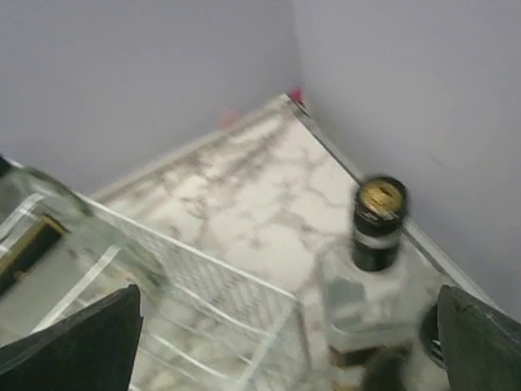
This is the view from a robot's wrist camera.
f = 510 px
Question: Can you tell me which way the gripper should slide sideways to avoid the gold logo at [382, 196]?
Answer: Left

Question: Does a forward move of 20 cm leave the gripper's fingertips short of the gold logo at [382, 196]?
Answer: No

